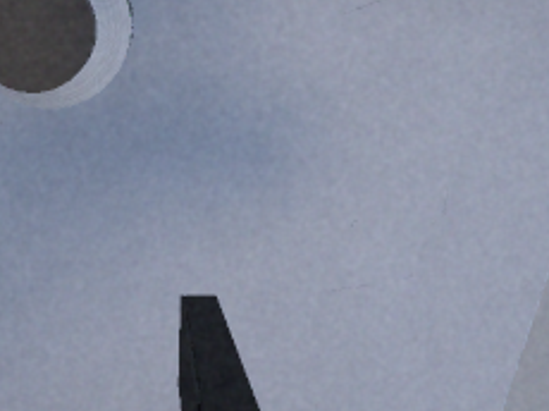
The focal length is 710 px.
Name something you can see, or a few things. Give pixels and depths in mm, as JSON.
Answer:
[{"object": "bottle", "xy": [48, 25], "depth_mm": 159}]

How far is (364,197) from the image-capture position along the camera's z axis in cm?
29.3

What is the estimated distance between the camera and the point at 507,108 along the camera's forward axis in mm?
294

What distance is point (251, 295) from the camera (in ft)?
0.97

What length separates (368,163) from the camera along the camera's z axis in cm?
29.0

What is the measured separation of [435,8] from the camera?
278 mm
